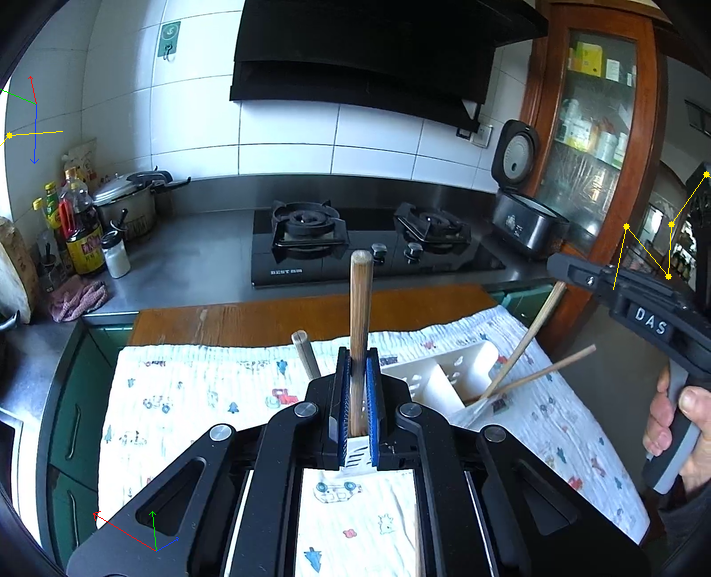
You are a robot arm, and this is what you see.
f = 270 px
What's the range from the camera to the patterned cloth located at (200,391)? The estimated depth of the patterned cloth located at (200,391) from the camera is 32.0 cm.
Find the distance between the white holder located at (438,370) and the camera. The estimated depth of the white holder located at (438,370) from the camera is 26.7 cm.
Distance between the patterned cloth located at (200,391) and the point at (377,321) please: The estimated distance from the point at (377,321) to the patterned cloth located at (200,391) is 32.8 cm.
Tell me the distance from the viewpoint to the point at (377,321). The point at (377,321) is at a depth of 50.3 cm.
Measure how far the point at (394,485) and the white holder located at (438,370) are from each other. Taking depth into account, the point at (394,485) and the white holder located at (438,370) are 15.3 cm apart.
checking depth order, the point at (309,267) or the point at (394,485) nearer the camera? In this photo, of the point at (309,267) and the point at (394,485), the one closer to the camera is the point at (394,485).
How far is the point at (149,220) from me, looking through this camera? The point at (149,220) is at a depth of 64.7 cm.
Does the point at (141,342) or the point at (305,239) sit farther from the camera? Given the point at (141,342) and the point at (305,239), the farther one from the lens is the point at (305,239).
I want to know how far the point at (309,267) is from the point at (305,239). Between the point at (309,267) and the point at (305,239), the distance is 10.9 cm.
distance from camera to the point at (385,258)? From the look of it, the point at (385,258) is 71.8 cm from the camera.
